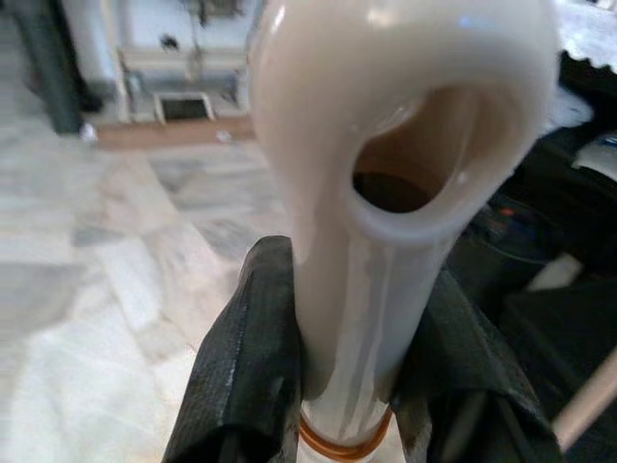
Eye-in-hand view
camera range to pixel (98,305): 99.4 cm.
camera range to pixel (500,243): 100.8 cm.
camera range to pixel (504,258): 94.9 cm.
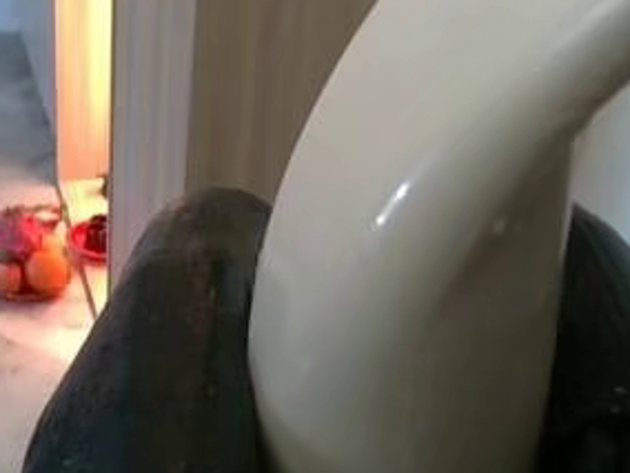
camera range to pixel (517,378): 6.1 cm.
camera range to pixel (160,121): 92.2 cm.
camera range to pixel (331,469): 6.0 cm.
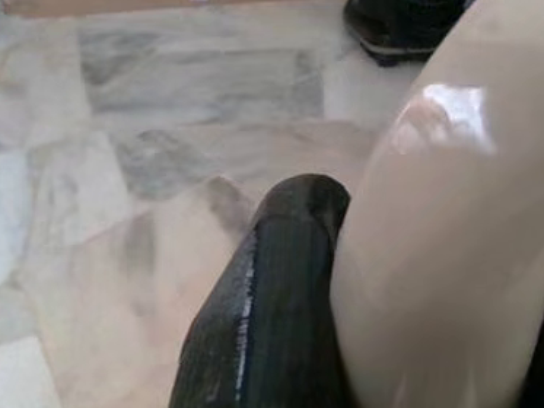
camera range to pixel (44,174): 117.0 cm.
camera range to pixel (194,168): 116.6 cm.
camera range to pixel (289,118): 126.2 cm.
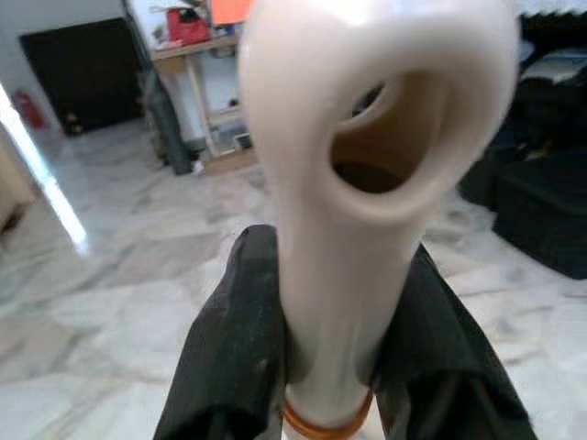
camera range to pixel (559,319): 95.7 cm.
camera range to pixel (539,390): 83.7 cm.
camera range to pixel (553,412): 80.5 cm.
